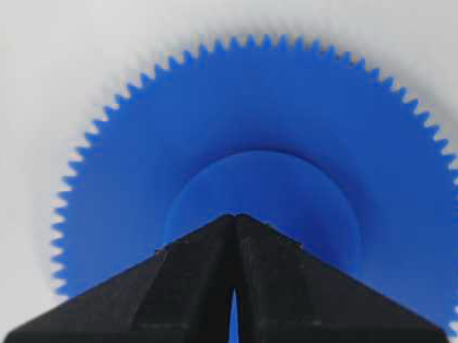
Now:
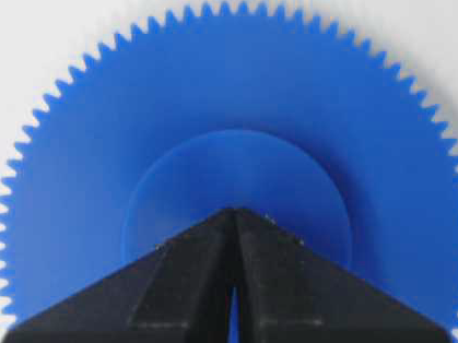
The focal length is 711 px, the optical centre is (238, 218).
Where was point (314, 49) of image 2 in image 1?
out of view
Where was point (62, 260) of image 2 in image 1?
out of view
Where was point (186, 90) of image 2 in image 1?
out of view
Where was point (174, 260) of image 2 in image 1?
on the gripper
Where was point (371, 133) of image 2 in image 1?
out of view
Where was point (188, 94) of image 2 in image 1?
out of view
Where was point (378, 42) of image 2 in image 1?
out of view
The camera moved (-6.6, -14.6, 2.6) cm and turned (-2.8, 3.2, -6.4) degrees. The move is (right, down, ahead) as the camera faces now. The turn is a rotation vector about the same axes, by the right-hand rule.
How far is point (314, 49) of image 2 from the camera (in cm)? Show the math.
Match in image 1: out of view, so can't triangulate
Depth ≈ 17.7 cm
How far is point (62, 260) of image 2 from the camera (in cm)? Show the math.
Match in image 1: out of view, so can't triangulate
Depth ≈ 18.3 cm
